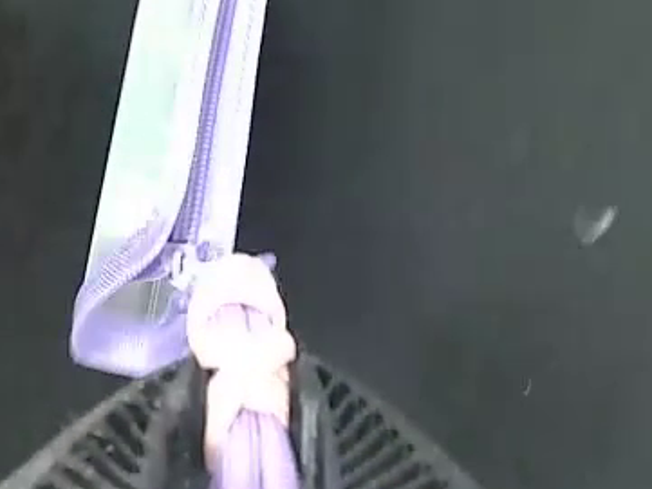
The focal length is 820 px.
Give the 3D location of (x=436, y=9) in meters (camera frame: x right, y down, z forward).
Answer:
(0.051, -0.109, 0.384)

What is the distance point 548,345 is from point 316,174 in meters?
0.14

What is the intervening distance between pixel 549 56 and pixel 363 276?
0.15 metres

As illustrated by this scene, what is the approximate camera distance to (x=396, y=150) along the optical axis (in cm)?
36.8

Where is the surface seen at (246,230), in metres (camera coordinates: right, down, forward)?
(-0.033, -0.006, 0.338)

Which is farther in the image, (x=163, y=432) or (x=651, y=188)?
(x=651, y=188)

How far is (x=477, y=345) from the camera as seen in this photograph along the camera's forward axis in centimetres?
37.2

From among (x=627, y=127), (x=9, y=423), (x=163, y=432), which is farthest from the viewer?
(x=627, y=127)

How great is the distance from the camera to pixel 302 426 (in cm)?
12.0

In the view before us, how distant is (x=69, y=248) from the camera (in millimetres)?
308

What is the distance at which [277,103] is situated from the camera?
349mm

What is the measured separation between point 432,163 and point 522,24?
8.8cm

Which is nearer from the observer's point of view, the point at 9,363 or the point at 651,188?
the point at 9,363

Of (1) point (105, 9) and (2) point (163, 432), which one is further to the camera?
(1) point (105, 9)

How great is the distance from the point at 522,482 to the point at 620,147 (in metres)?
0.17

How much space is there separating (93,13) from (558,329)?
0.820 feet

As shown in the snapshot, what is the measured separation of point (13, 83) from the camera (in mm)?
308

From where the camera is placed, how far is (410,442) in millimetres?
110

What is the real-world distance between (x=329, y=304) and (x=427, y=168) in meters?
0.08

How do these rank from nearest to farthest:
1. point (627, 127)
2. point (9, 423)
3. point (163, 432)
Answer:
point (163, 432), point (9, 423), point (627, 127)

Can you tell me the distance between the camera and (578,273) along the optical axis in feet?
1.30

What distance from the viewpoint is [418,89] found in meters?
0.38

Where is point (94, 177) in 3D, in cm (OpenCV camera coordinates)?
(-9.0, -2.6, 31.5)
